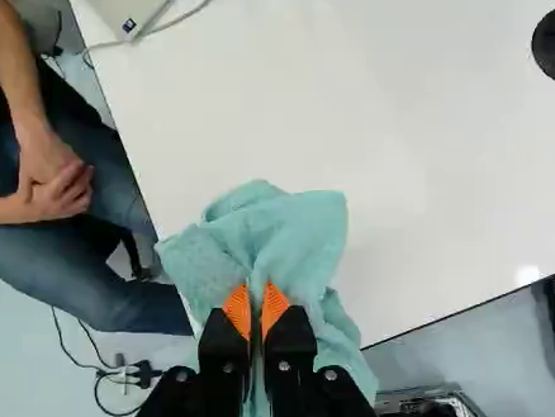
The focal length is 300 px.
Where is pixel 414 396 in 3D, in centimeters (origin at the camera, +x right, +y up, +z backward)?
(42.8, -58.5, -91.2)

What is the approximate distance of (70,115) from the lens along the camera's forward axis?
712 millimetres

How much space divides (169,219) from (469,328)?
1.034 metres

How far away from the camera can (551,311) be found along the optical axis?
920mm

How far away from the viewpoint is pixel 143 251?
120.1cm

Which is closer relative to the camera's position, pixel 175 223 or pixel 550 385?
pixel 175 223

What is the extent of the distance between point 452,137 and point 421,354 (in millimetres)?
908

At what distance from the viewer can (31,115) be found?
54.8 cm

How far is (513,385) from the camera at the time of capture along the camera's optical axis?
0.921 metres

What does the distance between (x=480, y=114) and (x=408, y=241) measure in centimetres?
14.9

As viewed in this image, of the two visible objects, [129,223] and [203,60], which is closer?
[203,60]

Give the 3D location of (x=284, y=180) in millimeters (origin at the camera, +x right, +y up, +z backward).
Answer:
(7, 32, -372)

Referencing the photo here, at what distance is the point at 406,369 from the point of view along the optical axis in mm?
993

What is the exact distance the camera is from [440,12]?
1.223 feet

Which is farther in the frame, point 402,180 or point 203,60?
point 203,60

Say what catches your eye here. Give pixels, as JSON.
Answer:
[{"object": "towel", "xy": [302, 240]}]

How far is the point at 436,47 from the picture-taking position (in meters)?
0.365

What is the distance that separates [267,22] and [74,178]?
1.526 ft
